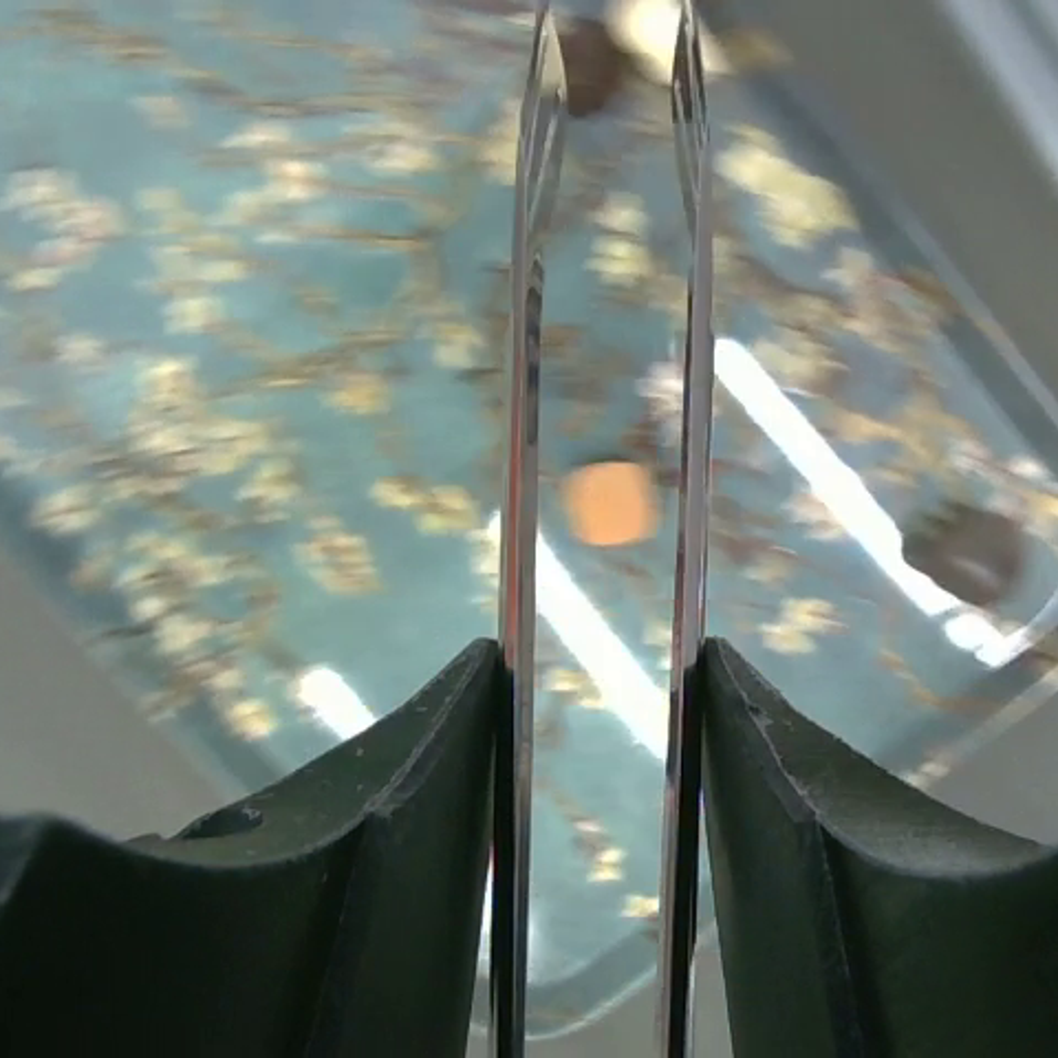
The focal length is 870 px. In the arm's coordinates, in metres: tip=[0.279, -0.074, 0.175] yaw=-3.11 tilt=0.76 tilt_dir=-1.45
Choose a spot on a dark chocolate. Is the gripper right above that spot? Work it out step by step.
Dark chocolate: pixel (968, 552)
Where the gripper would land: (642, 542)
Offset right in the picture ≈ 0.106 m
Offset up in the picture ≈ 0.001 m
Picture right, in the arm's axes = (cos(yaw), sin(yaw)) = (cos(-3.11), sin(-3.11)) = (-1.000, -0.032)
Picture up, in the arm's axes = (-sin(yaw), cos(yaw)) = (0.032, -1.000)
Move = offset right × picture right + offset up × picture up = 0.106 × (-1.000, -0.032) + 0.001 × (0.032, -1.000) = (-0.106, -0.004) m
New position = tip + move = (0.279, -0.074) + (-0.106, -0.004) = (0.173, -0.078) m
Distance to move = √((-0.106)² + (-0.004)²) = 0.106 m
Lined up (within 0.02 m)? 0.106 ≥ 0.02, so no
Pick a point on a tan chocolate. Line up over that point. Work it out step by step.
Tan chocolate: pixel (613, 503)
Where the gripper would land: (642, 542)
Offset right in the picture ≈ -0.010 m
Offset up in the picture ≈ 0.014 m
Picture right, in the arm's axes = (cos(yaw), sin(yaw)) = (cos(-3.11), sin(-3.11)) = (-1.000, -0.032)
Picture up, in the arm's axes = (-sin(yaw), cos(yaw)) = (0.032, -1.000)
Move = offset right × picture right + offset up × picture up = -0.010 × (-1.000, -0.032) + 0.014 × (0.032, -1.000) = (0.010, -0.014) m
New position = tip + move = (0.279, -0.074) + (0.010, -0.014) = (0.289, -0.088) m
Distance to move = √(0.010² + (-0.014)²) = 0.017 m
Already lined up (within 0.02 m)? 0.017 < 0.02, so yes
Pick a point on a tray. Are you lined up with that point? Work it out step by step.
Tray: pixel (181, 397)
Where the gripper would land: (642, 542)
Offset right in the picture ≈ -0.165 m
Offset up in the picture ≈ 0.049 m
Picture right, in the arm's axes = (cos(yaw), sin(yaw)) = (cos(-3.11), sin(-3.11)) = (-1.000, -0.032)
Picture up, in the arm's axes = (-sin(yaw), cos(yaw)) = (0.032, -1.000)
Move = offset right × picture right + offset up × picture up = -0.165 × (-1.000, -0.032) + 0.049 × (0.032, -1.000) = (0.167, -0.044) m
New position = tip + move = (0.279, -0.074) + (0.167, -0.044) = (0.446, -0.118) m
Distance to move = √(0.167² + (-0.044)²) = 0.173 m
Lined up (within 0.02 m)? 0.173 ≥ 0.02, so no
